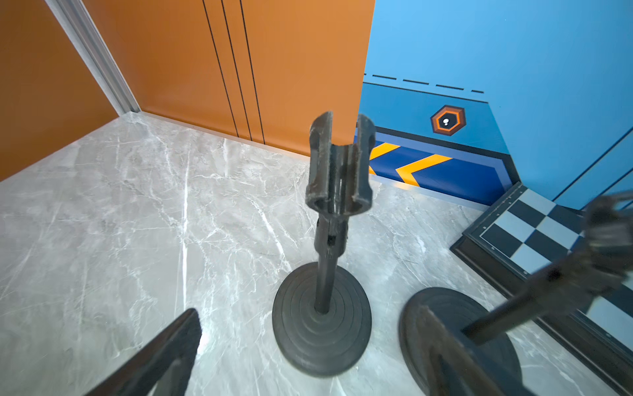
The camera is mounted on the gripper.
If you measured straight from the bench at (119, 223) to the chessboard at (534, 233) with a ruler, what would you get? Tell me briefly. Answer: It's about 592 millimeters.
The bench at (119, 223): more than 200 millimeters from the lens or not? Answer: yes
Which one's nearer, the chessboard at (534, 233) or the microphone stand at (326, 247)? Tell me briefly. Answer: Pretty sure it's the microphone stand.
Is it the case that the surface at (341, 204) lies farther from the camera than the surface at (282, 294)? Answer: no
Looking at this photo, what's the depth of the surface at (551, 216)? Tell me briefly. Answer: Estimated at 304 millimeters.
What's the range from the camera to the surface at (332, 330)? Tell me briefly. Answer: Depth: 237 millimeters.
